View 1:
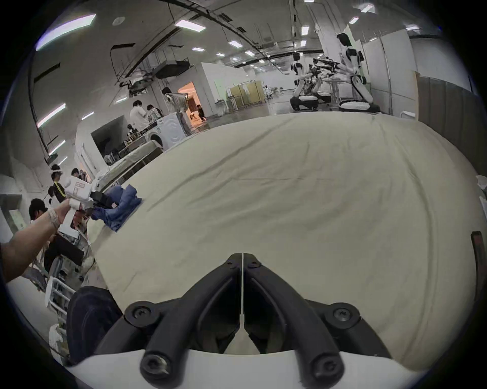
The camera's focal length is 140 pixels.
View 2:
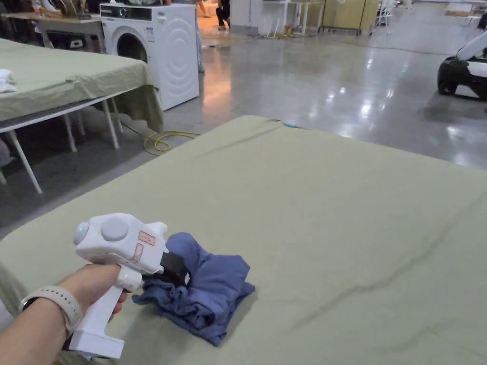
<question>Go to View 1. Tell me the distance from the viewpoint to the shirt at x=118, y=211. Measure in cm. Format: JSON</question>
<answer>{"value_cm": 35.2}</answer>
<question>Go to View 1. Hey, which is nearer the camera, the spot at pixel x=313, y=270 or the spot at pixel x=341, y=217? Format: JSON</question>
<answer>{"value": "spot at pixel x=313, y=270"}</answer>
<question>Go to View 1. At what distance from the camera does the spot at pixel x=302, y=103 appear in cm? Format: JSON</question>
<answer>{"value_cm": 285.1}</answer>
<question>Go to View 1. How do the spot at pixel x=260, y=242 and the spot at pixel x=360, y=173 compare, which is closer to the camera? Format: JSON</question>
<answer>{"value": "spot at pixel x=260, y=242"}</answer>
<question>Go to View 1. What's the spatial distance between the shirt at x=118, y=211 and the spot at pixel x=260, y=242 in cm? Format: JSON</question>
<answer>{"value_cm": 46.2}</answer>
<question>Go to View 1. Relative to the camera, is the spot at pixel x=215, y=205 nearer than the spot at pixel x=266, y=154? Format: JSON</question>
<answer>{"value": true}</answer>
